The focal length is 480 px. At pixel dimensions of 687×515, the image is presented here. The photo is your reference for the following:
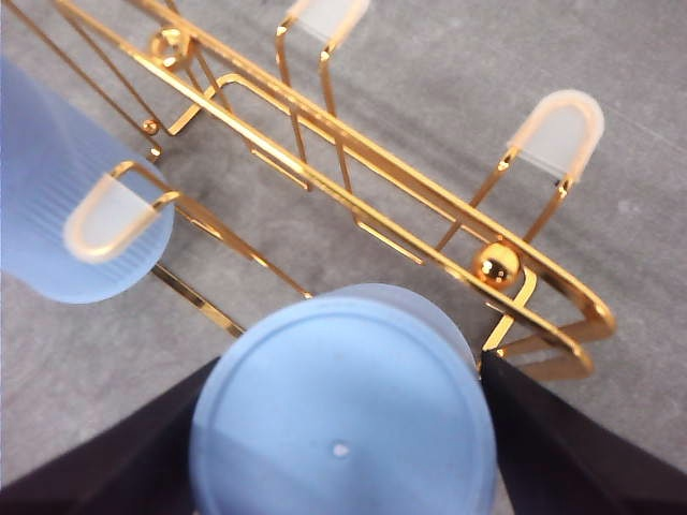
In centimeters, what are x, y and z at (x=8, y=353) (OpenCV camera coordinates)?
(-19.5, 5.5, 27.5)

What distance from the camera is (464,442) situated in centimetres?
8.4

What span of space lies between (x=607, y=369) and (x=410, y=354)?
0.207m

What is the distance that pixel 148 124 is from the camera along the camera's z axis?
0.295m

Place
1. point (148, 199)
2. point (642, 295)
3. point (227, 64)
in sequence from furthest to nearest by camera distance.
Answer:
1. point (642, 295)
2. point (148, 199)
3. point (227, 64)

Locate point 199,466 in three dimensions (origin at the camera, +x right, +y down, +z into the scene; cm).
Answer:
(-2.8, 3.8, 8.7)

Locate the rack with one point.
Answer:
(354,193)

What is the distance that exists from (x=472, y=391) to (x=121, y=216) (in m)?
0.106

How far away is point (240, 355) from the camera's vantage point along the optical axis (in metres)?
0.091

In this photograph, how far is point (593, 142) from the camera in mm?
132

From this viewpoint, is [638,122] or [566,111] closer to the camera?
[566,111]

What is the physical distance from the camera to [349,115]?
11.81 inches

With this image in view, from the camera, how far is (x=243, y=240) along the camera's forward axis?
11.07 inches

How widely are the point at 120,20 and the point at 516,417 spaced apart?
0.363 meters

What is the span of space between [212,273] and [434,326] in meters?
0.214

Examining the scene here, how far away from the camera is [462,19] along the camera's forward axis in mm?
313

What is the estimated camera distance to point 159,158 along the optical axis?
0.989 ft

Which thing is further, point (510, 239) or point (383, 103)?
point (383, 103)
